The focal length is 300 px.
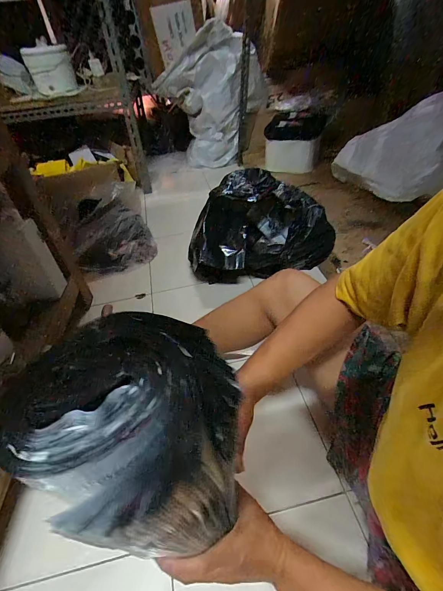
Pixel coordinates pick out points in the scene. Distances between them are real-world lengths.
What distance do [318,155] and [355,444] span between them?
138.0 cm

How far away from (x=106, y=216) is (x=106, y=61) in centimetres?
65.0

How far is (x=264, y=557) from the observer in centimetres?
35.0

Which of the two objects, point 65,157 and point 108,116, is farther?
point 65,157

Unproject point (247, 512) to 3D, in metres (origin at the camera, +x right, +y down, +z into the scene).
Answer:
(0.032, 0.269, 0.378)

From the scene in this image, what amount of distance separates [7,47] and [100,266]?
3.400 feet

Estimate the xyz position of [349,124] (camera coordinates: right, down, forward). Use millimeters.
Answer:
(570, -761, 1361)

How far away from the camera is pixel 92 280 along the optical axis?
945mm

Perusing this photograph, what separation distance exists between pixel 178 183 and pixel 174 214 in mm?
262

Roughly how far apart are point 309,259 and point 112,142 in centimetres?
103.0

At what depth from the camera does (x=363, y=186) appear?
42.21 inches

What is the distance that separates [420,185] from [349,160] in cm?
26.3

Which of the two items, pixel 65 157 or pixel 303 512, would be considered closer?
pixel 303 512

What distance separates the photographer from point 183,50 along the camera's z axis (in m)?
1.171

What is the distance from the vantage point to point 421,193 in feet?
3.139

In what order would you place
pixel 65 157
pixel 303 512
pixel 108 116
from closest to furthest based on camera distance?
pixel 303 512 < pixel 108 116 < pixel 65 157

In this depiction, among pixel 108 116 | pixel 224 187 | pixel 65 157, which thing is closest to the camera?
pixel 224 187

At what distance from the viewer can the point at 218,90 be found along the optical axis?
4.372 ft

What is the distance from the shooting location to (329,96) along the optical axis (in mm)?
1309

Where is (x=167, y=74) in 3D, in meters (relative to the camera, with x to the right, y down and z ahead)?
(-0.228, -0.936, 1.291)

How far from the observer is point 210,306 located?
84.9cm

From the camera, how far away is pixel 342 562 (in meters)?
0.454

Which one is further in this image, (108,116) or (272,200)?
(108,116)
